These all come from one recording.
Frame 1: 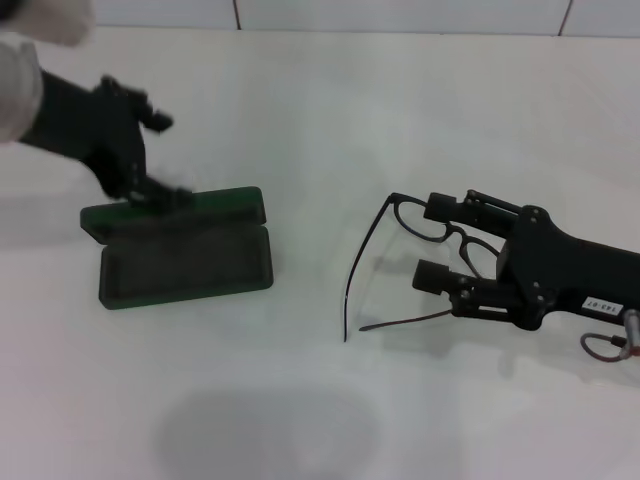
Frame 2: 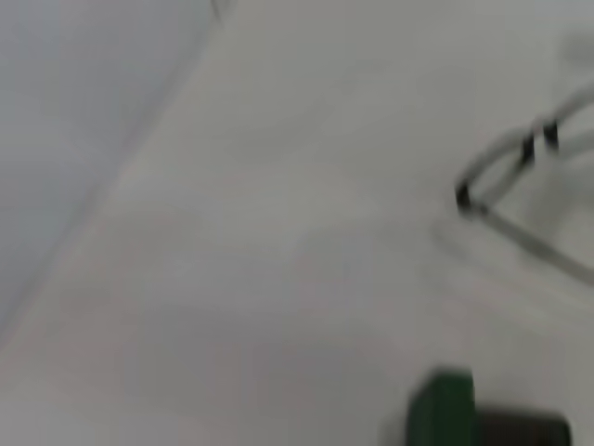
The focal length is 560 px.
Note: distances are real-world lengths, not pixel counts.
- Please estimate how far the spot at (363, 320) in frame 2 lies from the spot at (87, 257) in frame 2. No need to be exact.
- 22 cm
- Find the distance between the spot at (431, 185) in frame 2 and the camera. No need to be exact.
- 40 cm
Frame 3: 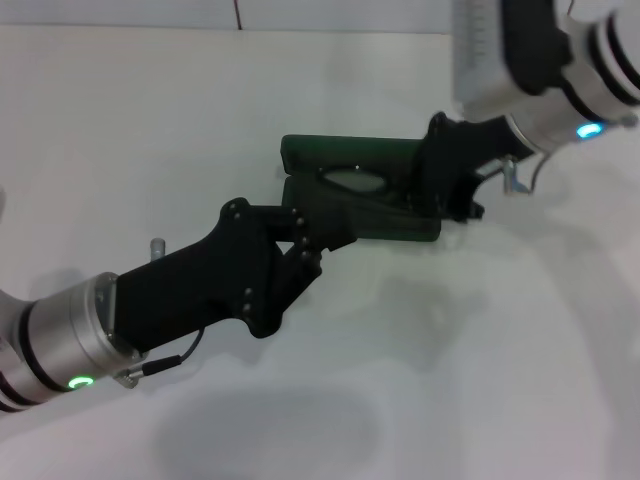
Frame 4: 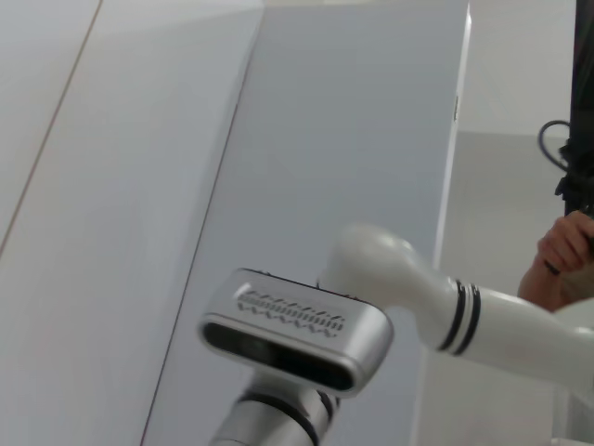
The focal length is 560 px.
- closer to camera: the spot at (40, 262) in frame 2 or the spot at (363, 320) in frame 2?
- the spot at (363, 320) in frame 2
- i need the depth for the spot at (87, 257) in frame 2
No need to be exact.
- 44 cm
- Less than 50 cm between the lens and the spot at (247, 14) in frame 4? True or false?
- false
